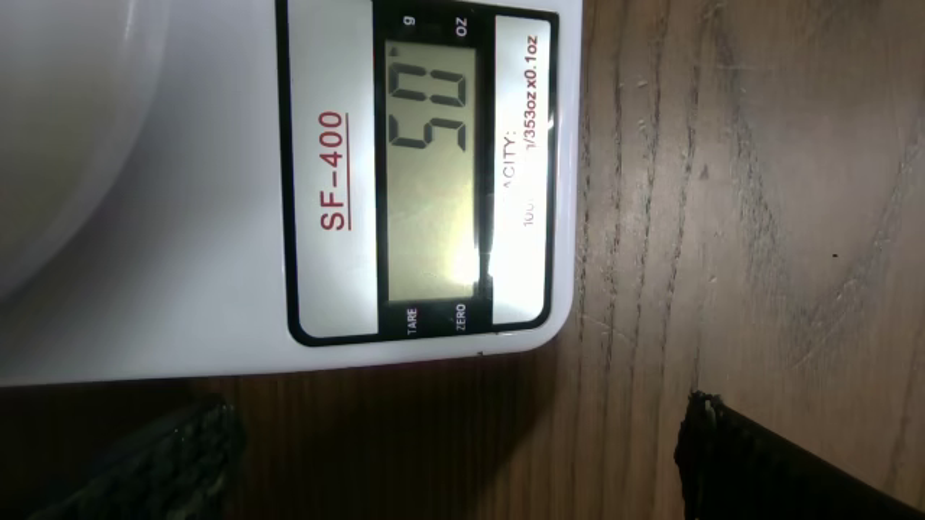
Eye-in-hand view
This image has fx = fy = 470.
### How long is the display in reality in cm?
5.1

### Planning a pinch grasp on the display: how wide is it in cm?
1.8

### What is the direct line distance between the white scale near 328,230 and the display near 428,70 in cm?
3.7

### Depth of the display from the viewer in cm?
9.3

